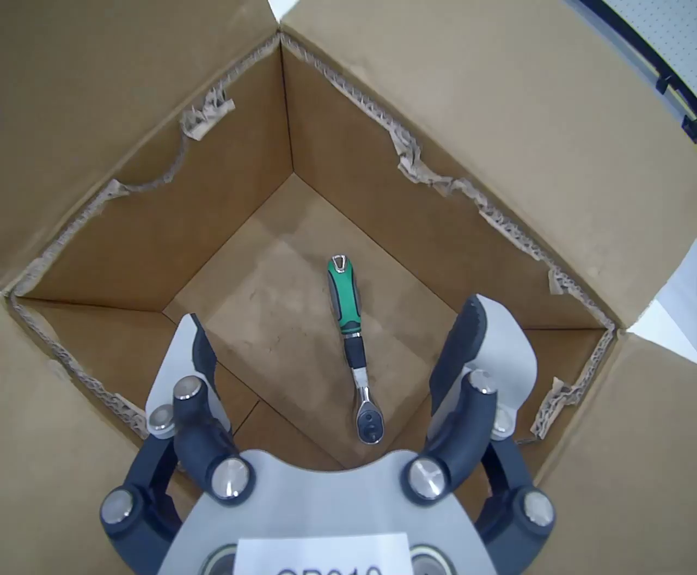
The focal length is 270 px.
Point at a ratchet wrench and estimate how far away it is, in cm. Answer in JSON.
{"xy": [351, 338], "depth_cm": 27.5}
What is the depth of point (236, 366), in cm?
27.7
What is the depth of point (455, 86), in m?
0.166
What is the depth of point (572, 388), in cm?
16.3
